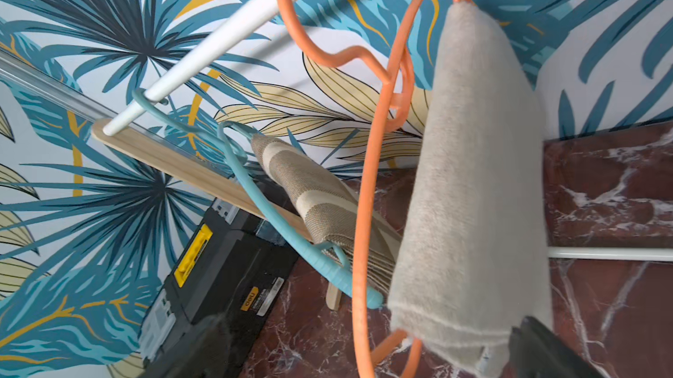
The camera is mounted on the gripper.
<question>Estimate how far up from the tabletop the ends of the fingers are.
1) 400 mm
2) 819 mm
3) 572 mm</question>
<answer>1) 400 mm</answer>
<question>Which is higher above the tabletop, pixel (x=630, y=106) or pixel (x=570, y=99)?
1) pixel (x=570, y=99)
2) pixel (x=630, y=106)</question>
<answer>1) pixel (x=570, y=99)</answer>
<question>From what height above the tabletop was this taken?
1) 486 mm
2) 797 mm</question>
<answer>1) 486 mm</answer>
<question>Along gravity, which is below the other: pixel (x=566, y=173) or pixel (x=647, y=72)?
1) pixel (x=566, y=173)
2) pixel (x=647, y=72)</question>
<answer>1) pixel (x=566, y=173)</answer>
